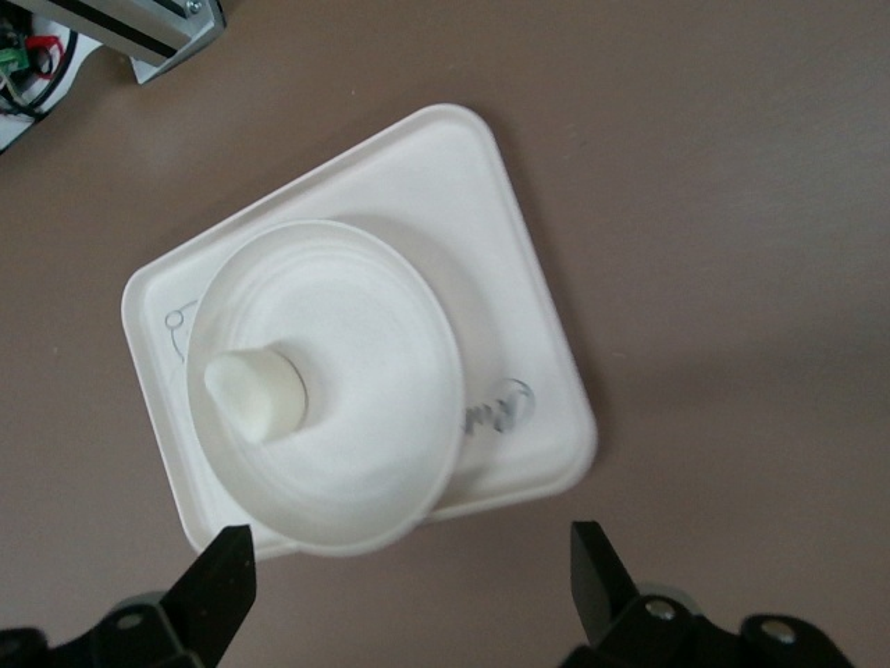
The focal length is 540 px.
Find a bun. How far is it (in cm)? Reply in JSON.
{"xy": [257, 394], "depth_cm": 29.6}
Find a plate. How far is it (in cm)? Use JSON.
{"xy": [377, 419], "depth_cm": 32.3}
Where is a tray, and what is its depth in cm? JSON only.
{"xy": [515, 279], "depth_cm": 28.7}
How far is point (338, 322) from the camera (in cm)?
32.9
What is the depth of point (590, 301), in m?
0.277
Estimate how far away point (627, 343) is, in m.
0.272
